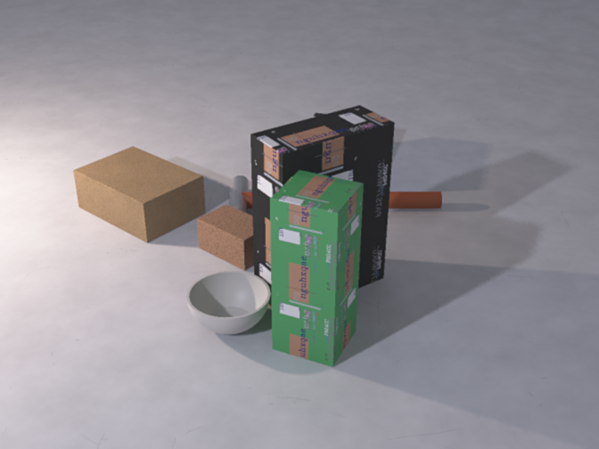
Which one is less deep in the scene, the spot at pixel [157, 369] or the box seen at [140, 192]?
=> spot at pixel [157, 369]
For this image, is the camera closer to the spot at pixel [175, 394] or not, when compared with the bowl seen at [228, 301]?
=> yep
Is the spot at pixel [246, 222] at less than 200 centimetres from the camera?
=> yep
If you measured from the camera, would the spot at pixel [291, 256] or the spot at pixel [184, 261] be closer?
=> spot at pixel [291, 256]
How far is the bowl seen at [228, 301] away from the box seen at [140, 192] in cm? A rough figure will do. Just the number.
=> 23
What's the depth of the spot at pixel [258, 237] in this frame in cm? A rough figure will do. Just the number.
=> 93
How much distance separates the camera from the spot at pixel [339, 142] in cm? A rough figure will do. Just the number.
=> 87
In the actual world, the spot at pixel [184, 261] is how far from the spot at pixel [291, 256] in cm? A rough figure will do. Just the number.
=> 27
